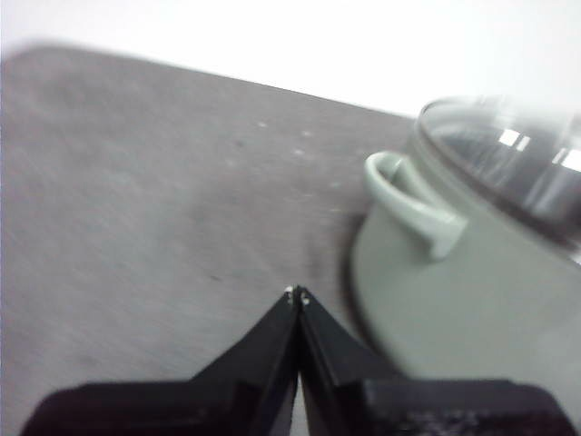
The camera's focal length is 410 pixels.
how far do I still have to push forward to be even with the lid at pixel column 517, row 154 22.0 cm or so.
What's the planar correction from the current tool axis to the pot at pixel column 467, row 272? Move 8.7 cm to the right and 2.8 cm down.
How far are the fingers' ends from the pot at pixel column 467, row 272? 11.8 cm.
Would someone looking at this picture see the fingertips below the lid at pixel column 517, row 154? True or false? True.
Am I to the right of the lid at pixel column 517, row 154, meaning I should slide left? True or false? False.
